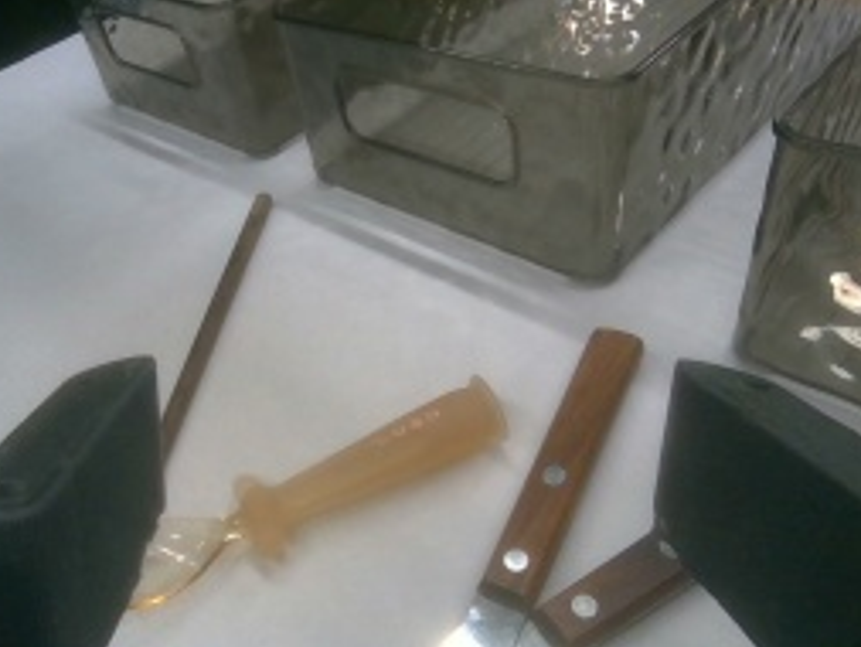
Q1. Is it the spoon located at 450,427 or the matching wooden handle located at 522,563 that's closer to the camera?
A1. Looks like the matching wooden handle.

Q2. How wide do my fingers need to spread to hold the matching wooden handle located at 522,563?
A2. Probably around 0.014 m.

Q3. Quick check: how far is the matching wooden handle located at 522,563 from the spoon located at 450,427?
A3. Best guess: 0.048 m.

